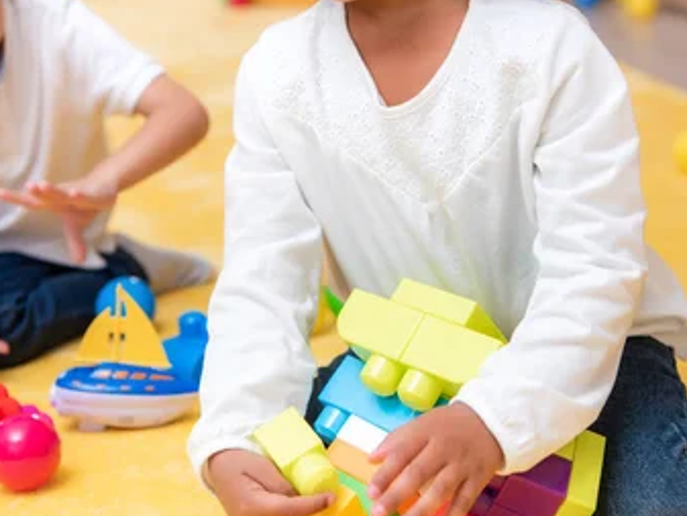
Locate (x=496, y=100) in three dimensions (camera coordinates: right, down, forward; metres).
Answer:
(0.10, -0.11, 0.95)

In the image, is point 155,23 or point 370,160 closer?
point 370,160

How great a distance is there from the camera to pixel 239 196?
102 centimetres

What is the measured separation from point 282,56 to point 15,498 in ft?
1.32

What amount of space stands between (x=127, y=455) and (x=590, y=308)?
1.44 ft

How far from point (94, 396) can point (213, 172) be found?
80cm

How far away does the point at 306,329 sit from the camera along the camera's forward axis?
1022 mm

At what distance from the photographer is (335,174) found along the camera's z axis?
1002 millimetres

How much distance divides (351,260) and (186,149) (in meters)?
0.40

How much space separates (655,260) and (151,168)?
0.53 m

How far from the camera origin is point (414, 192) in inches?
38.8

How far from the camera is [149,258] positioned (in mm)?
1508

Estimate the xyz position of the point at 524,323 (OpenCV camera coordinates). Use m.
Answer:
(0.12, 0.04, 0.91)

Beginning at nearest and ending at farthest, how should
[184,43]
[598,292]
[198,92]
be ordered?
1. [598,292]
2. [198,92]
3. [184,43]

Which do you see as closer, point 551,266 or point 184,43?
point 551,266

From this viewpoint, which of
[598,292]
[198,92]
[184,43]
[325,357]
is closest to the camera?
[598,292]

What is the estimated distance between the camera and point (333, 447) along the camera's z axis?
932mm

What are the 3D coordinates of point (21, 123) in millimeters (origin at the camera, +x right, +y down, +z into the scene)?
(-326, -136, 1393)

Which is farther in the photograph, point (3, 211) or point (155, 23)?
point (155, 23)

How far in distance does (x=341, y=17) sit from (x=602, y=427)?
35cm

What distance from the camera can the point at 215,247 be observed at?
64.9 inches

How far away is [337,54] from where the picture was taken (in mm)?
1003

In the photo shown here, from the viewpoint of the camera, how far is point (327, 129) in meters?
0.99
